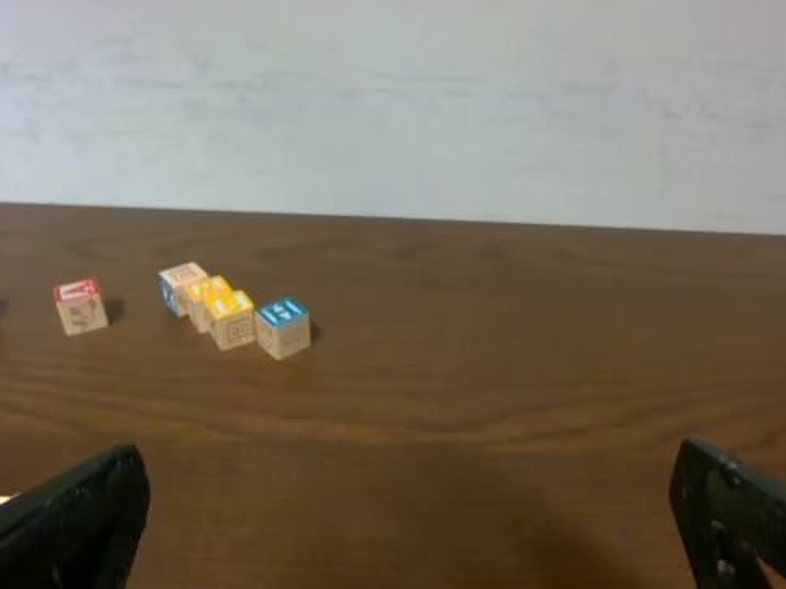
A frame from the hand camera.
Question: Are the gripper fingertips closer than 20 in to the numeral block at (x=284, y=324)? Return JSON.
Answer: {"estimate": true}

